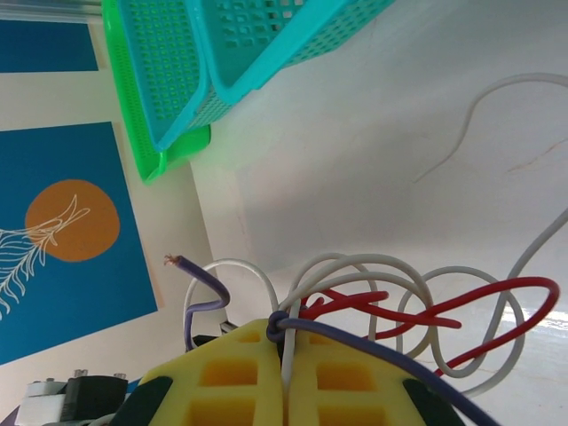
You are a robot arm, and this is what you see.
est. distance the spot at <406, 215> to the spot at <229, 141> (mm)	340
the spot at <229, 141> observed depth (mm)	544
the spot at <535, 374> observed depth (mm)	218
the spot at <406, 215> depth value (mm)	279
